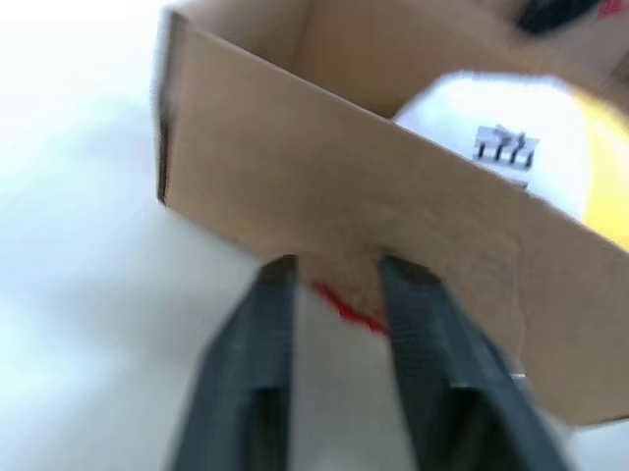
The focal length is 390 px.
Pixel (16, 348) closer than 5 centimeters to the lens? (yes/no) No
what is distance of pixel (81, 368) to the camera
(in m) 0.090
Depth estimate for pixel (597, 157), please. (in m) 0.104
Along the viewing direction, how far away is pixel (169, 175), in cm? 10.6
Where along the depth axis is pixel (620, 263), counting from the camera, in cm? 7.6
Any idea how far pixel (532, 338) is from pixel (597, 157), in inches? 2.1
